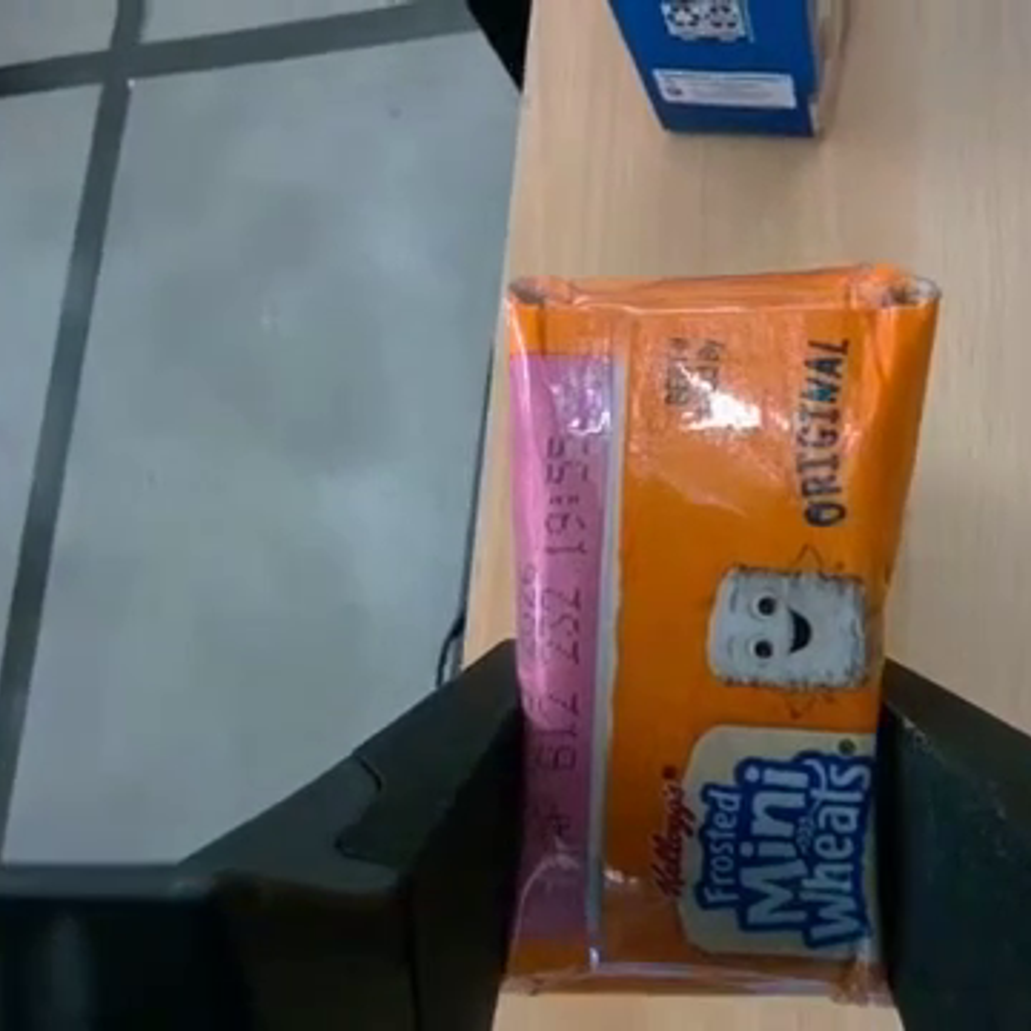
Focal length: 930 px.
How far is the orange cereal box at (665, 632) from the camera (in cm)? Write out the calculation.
Real size: about 3.2 cm
Endpoints: (519, 632), (880, 632)
Size in pixels = 880 - 519 = 361 px
Distance from the camera = focal length * real size / size in pixels = 930 * 3.2 / 361 = 8.2 cm
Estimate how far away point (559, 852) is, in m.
0.086
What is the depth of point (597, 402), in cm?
8.3
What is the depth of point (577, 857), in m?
0.086
